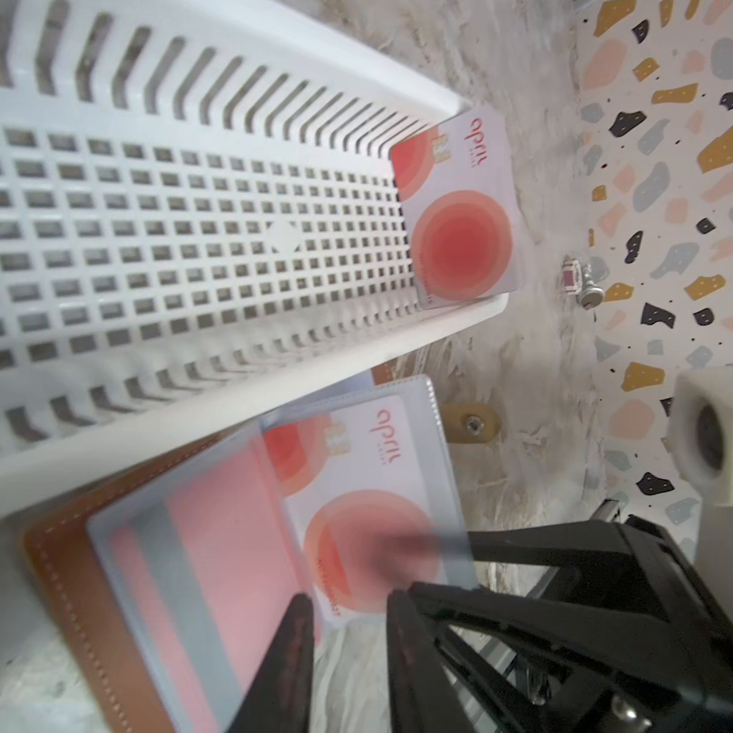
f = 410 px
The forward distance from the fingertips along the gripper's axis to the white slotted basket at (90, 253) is 64 mm.
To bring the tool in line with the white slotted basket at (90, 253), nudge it left.
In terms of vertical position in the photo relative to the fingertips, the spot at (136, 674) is further down.
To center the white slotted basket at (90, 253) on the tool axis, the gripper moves 75 mm to the left and 66 mm up.
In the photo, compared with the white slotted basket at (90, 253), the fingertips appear lower.
